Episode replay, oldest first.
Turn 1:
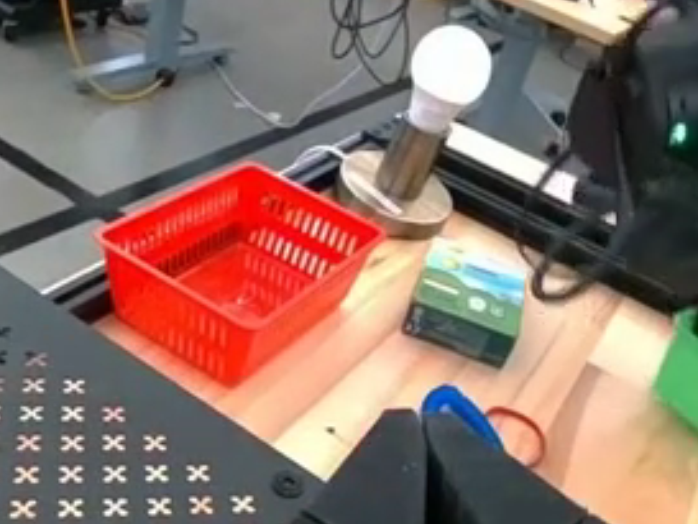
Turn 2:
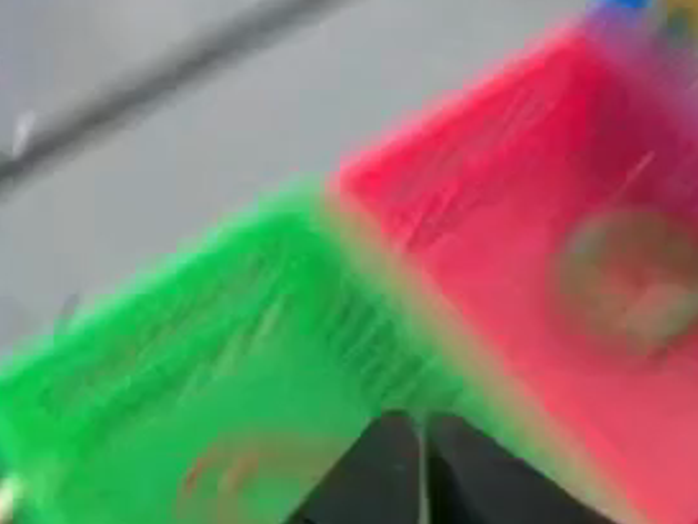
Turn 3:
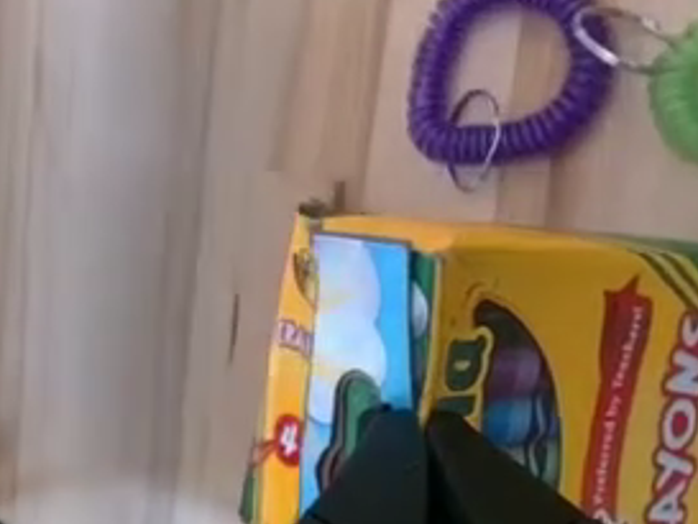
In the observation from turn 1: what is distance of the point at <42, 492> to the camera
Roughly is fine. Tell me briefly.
8 in or so.

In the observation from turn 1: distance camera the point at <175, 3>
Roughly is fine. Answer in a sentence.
It's roughly 113 in from the lens.

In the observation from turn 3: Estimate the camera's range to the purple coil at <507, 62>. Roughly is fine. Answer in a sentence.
It's roughly 8 in from the lens.

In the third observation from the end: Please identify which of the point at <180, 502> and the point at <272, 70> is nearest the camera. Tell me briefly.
The point at <180, 502>.

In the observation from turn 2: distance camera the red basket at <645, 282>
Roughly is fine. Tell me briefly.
About 11 in.

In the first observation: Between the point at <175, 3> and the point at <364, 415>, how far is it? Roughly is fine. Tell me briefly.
Around 104 in, point to point.

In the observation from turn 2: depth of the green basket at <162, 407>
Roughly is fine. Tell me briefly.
About 10 in.

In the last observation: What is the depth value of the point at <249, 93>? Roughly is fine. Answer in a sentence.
Its depth is about 10 in.

